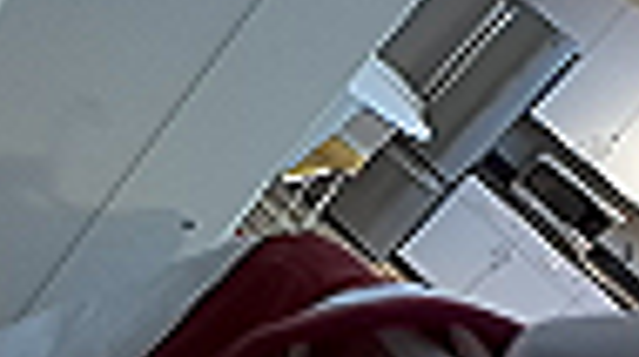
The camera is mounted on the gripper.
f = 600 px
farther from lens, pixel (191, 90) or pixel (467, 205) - Pixel (467, 205).
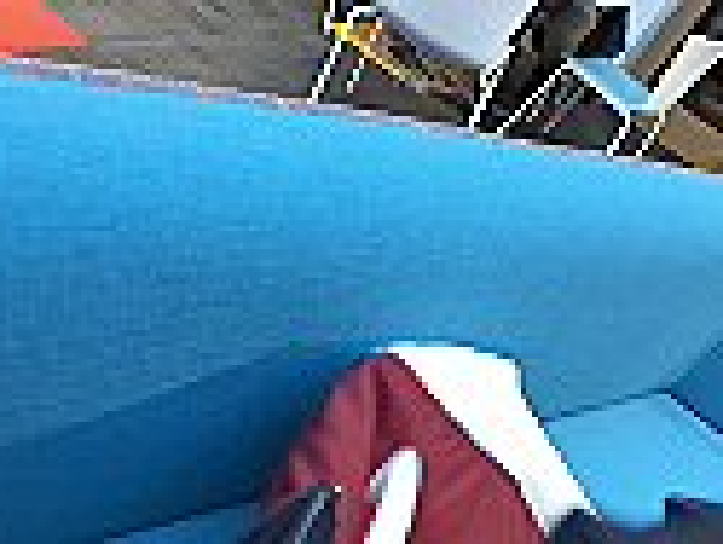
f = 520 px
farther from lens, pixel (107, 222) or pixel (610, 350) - Pixel (610, 350).
